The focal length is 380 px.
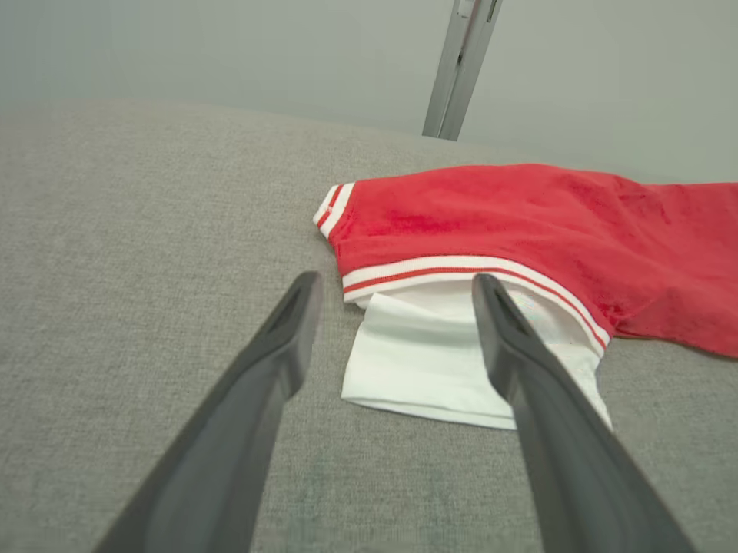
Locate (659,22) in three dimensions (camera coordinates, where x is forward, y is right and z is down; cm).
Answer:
(58.9, 51.2, -44.7)

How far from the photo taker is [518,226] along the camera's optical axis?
0.224 meters

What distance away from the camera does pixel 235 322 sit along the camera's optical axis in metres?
0.191

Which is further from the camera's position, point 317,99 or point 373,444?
point 317,99

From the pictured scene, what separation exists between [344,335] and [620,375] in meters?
0.158

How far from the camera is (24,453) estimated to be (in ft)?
0.468

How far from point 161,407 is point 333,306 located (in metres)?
0.091

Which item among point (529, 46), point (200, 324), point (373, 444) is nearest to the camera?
point (373, 444)

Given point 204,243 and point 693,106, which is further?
point 693,106

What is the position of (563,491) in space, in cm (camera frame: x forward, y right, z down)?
(5.5, 3.0, 3.3)

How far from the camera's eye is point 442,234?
228 millimetres

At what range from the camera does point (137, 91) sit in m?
0.666

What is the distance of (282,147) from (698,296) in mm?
335

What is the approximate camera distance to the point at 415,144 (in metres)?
0.390

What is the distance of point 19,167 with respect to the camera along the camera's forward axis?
0.871 ft

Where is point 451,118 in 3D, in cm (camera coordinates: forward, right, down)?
(70.6, 16.4, -30.9)

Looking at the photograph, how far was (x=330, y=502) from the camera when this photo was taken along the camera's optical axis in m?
0.147

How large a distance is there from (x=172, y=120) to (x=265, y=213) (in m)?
0.186

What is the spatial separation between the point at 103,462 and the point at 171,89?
0.710 m

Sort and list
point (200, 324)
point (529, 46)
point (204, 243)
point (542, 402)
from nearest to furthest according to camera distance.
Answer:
point (542, 402) → point (200, 324) → point (204, 243) → point (529, 46)

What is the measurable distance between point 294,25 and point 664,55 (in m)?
0.670

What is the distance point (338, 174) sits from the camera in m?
0.308

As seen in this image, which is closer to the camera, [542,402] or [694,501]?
[542,402]
